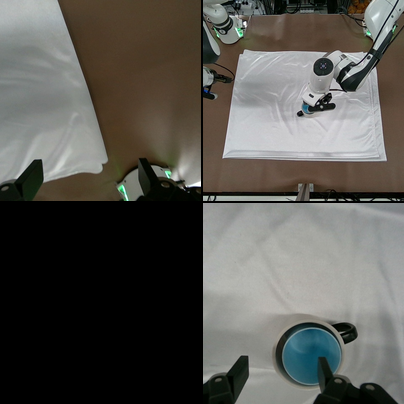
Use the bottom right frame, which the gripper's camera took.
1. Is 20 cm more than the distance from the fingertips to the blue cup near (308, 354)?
yes
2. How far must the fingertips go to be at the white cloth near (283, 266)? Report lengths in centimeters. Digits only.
16.6
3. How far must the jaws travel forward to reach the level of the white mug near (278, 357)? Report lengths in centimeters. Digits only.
4.6
